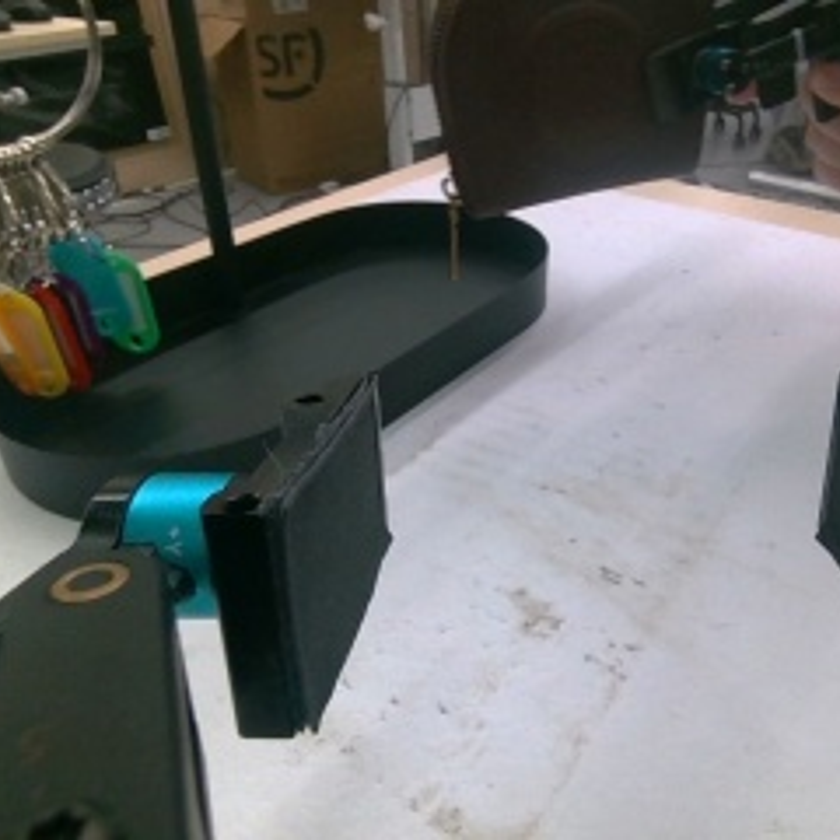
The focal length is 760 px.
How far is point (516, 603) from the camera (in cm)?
24.3
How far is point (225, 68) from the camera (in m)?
2.317
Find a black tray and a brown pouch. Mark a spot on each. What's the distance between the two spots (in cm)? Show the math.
Black tray: pixel (341, 306), depth ≈ 42.3 cm
Brown pouch: pixel (558, 131), depth ≈ 27.4 cm
Difference across the image ≈ 12.4 cm
Depth difference = 42.3 − 27.4 = 14.9 cm
Straight-line distance = √(difference across the image² + depth difference²) = √(12.4² + 14.9²) = 19.4 cm
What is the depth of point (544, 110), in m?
0.269
